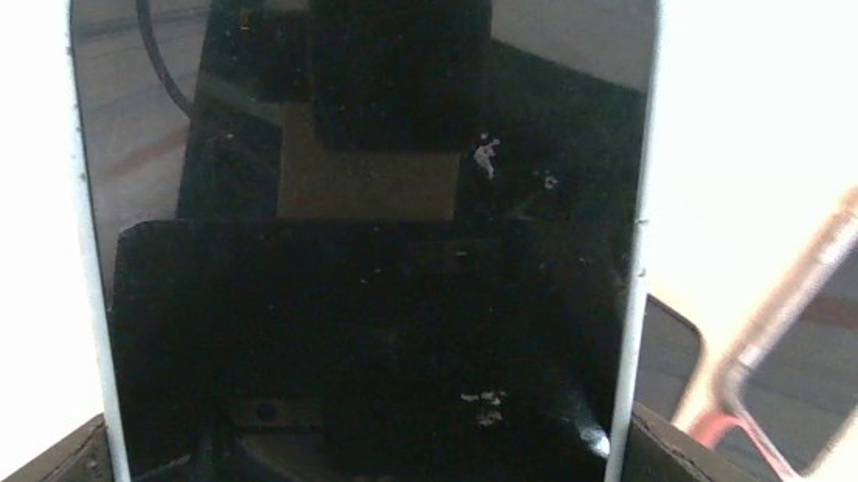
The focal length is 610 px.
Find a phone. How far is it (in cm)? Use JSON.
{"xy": [366, 132], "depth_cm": 7.6}
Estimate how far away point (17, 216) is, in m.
0.186
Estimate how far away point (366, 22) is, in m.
0.073
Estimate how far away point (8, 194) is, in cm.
18.5
